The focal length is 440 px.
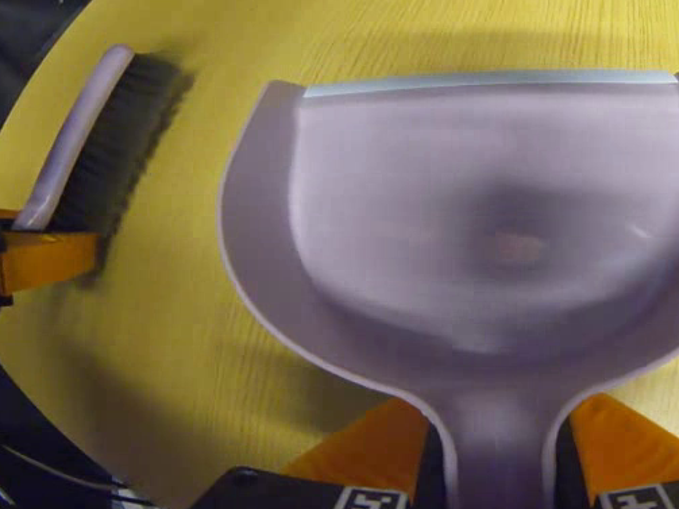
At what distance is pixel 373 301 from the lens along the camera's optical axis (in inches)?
6.42

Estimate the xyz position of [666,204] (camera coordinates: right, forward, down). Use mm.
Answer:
(120, 126, -18)

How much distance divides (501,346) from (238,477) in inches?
3.95

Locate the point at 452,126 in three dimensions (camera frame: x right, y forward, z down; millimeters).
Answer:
(45, 166, -60)

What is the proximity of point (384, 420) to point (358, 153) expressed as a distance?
120 mm

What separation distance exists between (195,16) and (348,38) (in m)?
0.149

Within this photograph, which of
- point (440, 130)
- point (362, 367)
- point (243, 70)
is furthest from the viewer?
point (243, 70)

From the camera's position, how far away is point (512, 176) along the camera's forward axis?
0.154 metres

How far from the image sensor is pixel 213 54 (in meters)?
0.245

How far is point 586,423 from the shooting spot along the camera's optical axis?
0.095m

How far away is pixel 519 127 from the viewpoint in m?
0.155

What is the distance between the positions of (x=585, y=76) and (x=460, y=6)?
0.299 ft

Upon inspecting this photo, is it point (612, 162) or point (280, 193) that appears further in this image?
point (280, 193)

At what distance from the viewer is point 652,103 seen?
133mm

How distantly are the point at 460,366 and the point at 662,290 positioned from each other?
3.07 inches

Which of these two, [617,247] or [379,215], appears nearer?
[617,247]

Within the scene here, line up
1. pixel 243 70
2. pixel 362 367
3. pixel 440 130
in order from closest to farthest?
pixel 362 367, pixel 440 130, pixel 243 70

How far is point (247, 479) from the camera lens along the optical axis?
8.7 centimetres

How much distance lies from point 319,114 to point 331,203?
0.051m

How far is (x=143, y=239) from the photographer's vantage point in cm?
23.0

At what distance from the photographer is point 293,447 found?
0.579 ft

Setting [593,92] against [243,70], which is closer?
[593,92]

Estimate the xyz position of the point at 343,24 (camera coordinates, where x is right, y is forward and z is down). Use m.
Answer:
(-0.007, 0.212, -0.142)
